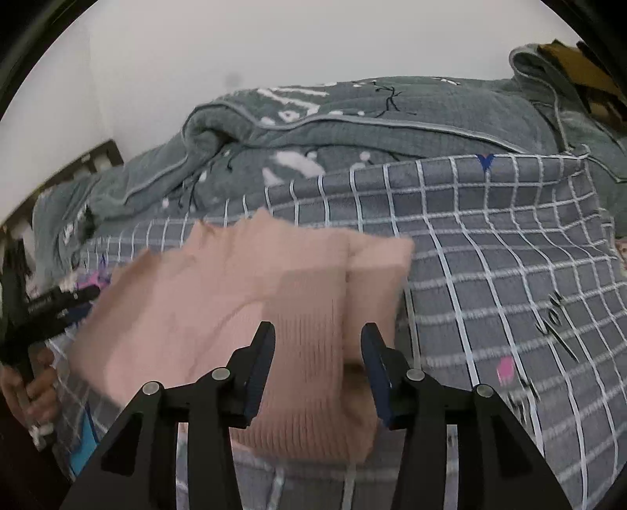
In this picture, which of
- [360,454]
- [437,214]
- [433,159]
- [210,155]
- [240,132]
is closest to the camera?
[360,454]

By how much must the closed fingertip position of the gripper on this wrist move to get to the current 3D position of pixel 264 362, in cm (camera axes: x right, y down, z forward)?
(-2.4, 0.4, -3.3)

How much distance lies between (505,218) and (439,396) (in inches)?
11.44

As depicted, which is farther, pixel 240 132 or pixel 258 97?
pixel 258 97

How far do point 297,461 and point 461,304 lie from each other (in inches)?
6.83

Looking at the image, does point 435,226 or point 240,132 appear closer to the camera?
point 435,226

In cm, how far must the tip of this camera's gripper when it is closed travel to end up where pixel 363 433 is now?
6.9

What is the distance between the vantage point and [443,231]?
0.251 metres

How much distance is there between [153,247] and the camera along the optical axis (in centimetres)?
36.8

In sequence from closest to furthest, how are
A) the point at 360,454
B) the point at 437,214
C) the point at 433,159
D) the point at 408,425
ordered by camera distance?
the point at 408,425
the point at 360,454
the point at 433,159
the point at 437,214

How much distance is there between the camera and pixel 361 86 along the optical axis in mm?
370

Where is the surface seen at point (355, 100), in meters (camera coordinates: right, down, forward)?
(0.062, -0.281, 0.333)

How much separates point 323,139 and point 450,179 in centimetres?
18.3

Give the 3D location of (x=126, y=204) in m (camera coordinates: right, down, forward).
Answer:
(-0.421, -0.139, 0.395)

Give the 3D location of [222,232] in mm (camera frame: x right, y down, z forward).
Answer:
(-139, -52, 329)

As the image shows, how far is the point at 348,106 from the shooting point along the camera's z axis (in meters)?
0.321

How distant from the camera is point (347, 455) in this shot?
10.8 cm

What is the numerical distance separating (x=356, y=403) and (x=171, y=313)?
20.7 centimetres

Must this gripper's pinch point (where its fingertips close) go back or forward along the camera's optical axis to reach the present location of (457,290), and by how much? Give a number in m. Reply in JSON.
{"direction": "forward", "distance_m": 0.059}

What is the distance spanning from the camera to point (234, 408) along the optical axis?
0.209 feet

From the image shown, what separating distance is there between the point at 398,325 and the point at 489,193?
209 millimetres

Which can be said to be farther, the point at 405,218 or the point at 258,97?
the point at 258,97

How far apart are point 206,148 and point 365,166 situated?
0.917 ft

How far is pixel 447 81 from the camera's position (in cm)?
37.8

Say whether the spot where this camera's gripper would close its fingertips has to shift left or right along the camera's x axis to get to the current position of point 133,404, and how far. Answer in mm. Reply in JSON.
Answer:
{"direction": "left", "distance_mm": 63}

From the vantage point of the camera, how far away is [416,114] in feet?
0.901

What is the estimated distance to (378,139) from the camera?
0.289 m
